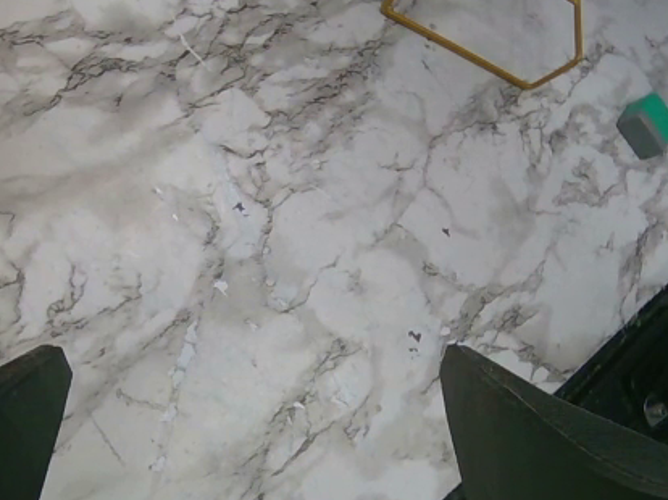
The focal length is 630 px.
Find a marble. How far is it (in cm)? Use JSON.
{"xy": [225, 184], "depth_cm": 35.1}
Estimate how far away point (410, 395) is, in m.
0.385
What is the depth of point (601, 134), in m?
0.541
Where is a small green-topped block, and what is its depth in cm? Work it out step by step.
Pixel: (644, 123)
Opposite edges: (633, 101), (662, 152)
Size in pixels = √((662 - 633)² + (152 - 101)²) = 59 px
Actual size ≈ 5.1 cm
Distance from the camera = focal length × actual size / size in pixels = 630 × 5.1 / 59 = 54.5 cm
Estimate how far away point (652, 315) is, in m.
0.524
